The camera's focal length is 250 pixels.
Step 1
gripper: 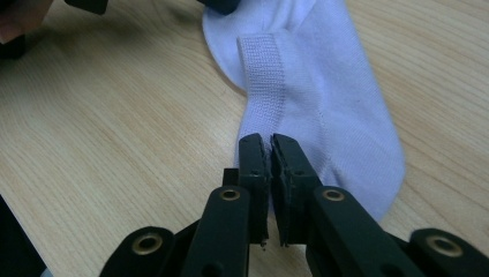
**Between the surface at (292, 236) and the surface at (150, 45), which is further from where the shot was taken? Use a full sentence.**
Comparing how far the surface at (150, 45) and the surface at (292, 236) are from the camera, the farther is the surface at (150, 45).

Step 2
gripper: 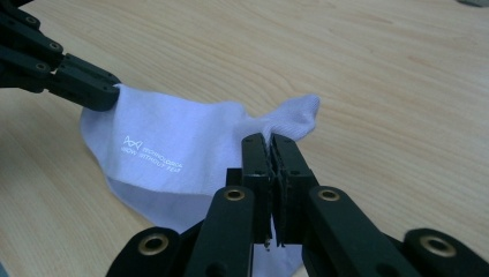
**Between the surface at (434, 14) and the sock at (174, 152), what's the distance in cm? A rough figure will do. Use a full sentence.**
The sock at (174, 152) lies at a distance from the surface at (434, 14) of about 34 cm.

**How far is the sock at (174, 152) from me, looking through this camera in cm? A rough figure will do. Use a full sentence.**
The sock at (174, 152) has a depth from the camera of 17 cm.

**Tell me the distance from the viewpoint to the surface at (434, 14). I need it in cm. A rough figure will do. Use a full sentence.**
Looking through the camera, the surface at (434, 14) is about 30 cm away.

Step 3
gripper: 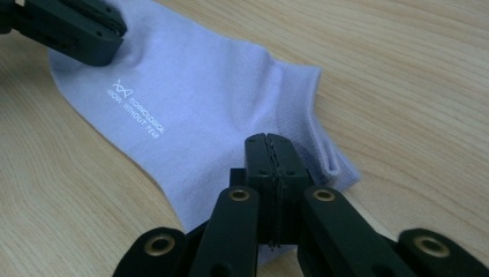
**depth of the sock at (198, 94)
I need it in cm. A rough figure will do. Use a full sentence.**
Judging by eye, the sock at (198, 94) is 12 cm from the camera.

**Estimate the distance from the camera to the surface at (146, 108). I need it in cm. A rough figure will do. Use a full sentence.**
Along the camera's viewing axis, the surface at (146, 108) is 12 cm out.

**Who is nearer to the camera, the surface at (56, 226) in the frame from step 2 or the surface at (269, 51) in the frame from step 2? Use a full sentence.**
Between the surface at (269, 51) in the frame from step 2 and the surface at (56, 226) in the frame from step 2, the nearer to the camera turns out to be the surface at (56, 226) in the frame from step 2.

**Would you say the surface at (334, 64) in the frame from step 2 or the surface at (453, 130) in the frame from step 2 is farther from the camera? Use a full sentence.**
Of the surface at (334, 64) in the frame from step 2 and the surface at (453, 130) in the frame from step 2, the one farther from the camera is the surface at (334, 64) in the frame from step 2.

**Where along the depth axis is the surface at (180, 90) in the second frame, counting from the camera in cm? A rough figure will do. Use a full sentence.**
The range from the camera to the surface at (180, 90) in the second frame is 25 cm.

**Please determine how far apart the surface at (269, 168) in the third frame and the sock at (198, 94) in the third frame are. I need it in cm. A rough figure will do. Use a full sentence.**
The real-world distance between the surface at (269, 168) in the third frame and the sock at (198, 94) in the third frame is approximately 6 cm.

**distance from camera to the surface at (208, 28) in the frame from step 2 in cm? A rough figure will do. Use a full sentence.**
The scene depth at the surface at (208, 28) in the frame from step 2 is 32 cm.

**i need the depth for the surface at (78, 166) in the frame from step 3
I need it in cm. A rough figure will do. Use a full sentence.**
The photo places the surface at (78, 166) in the frame from step 3 at a depth of 12 cm.

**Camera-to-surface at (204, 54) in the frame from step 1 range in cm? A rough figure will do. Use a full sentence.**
The camera's distance to the surface at (204, 54) in the frame from step 1 comes out to 14 cm.

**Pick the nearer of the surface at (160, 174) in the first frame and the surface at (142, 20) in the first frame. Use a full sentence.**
The surface at (160, 174) in the first frame and the surface at (142, 20) in the first frame differ in depth, and the closer of them is the surface at (160, 174) in the first frame.

